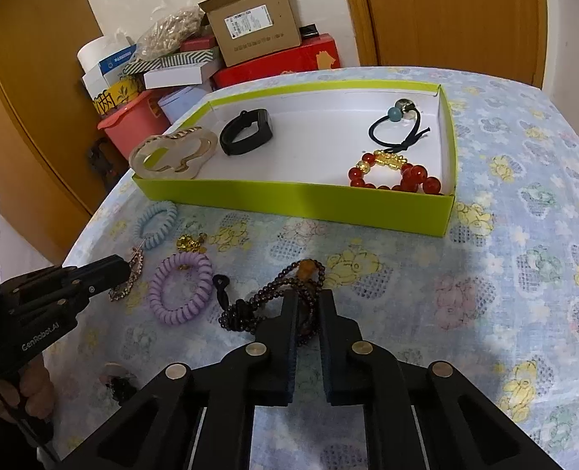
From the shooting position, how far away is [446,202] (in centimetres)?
10.7

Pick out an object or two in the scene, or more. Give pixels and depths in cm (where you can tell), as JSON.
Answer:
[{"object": "flowered tablecloth", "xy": [496, 287], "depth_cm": 10.0}, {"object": "green tray", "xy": [307, 201], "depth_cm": 15.0}, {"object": "dark bead necklace", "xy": [264, 300]}, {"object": "purple coil bracelet", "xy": [179, 287]}]

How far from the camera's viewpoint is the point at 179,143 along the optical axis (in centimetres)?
21.9

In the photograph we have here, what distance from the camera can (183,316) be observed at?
0.14 metres

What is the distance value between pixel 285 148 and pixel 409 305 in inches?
6.61

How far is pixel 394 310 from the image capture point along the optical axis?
0.12 metres

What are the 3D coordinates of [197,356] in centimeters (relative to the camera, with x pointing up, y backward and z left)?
(-6.8, -12.9, 5.3)

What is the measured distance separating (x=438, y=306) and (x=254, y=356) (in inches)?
3.55

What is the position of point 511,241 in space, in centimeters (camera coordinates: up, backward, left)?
(-0.4, -11.0, -13.0)

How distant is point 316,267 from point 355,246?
0.03 m

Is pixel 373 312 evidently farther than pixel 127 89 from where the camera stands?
No

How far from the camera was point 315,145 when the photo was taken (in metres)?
0.21

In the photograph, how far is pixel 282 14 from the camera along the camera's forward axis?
0.55m

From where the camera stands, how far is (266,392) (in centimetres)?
6.4

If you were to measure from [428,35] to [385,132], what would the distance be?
2.789 feet

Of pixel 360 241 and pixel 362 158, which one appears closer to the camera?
pixel 360 241

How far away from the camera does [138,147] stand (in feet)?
0.70

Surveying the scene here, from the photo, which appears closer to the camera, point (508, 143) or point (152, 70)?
point (508, 143)
